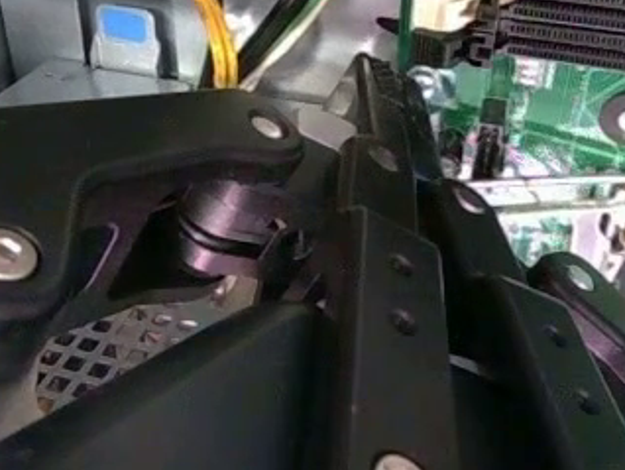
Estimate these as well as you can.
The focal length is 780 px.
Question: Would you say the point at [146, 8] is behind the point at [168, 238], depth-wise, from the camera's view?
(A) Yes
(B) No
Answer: (A)

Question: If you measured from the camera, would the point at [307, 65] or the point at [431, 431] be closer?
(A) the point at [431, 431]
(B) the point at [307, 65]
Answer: (A)

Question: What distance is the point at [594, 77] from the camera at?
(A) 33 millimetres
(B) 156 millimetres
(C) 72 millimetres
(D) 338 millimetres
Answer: (B)

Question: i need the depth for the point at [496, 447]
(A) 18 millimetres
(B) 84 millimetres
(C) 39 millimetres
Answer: (B)

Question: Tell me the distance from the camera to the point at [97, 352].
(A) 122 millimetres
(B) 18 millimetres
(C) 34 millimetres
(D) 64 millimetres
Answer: (A)

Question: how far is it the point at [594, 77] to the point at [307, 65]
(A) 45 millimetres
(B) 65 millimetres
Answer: (B)

